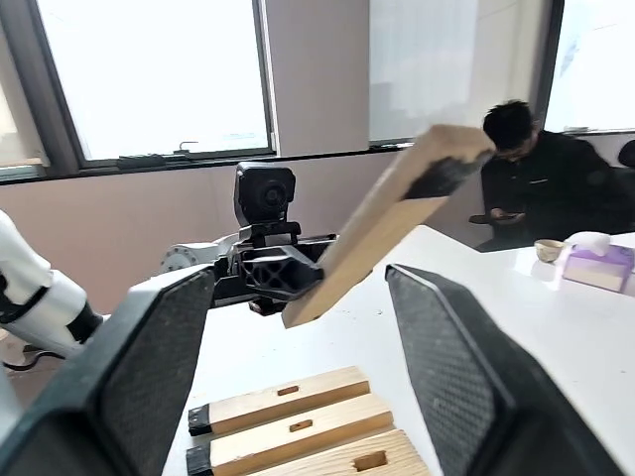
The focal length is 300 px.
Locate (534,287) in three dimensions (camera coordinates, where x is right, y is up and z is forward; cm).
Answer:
(45.1, -6.5, 61.3)

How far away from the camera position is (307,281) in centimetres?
17.7

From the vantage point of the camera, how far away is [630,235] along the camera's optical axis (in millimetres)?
806

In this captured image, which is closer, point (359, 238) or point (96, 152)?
point (359, 238)

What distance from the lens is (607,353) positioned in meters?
0.435

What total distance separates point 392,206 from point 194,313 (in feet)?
0.307

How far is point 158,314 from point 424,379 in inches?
2.65

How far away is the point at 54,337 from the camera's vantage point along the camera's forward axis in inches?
12.17

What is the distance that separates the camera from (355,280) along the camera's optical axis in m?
0.187

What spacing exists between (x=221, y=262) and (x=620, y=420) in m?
0.476

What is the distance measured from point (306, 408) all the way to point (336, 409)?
4.1 centimetres

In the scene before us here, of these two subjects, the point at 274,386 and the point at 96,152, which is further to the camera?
the point at 96,152

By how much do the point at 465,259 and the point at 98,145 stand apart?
1.503m

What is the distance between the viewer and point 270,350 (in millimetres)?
496

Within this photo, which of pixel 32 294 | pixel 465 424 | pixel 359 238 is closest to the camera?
pixel 465 424

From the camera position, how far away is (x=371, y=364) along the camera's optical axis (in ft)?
1.480

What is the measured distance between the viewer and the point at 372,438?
0.322 meters

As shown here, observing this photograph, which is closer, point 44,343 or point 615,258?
point 44,343

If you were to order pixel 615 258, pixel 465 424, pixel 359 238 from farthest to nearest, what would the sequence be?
pixel 615 258 → pixel 359 238 → pixel 465 424

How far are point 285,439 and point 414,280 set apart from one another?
31.8 centimetres

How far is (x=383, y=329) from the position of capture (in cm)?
52.2

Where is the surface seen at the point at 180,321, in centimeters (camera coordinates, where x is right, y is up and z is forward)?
(-3.4, -1.7, 7.7)

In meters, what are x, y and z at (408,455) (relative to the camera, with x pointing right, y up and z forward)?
(0.094, -0.197, 0.297)
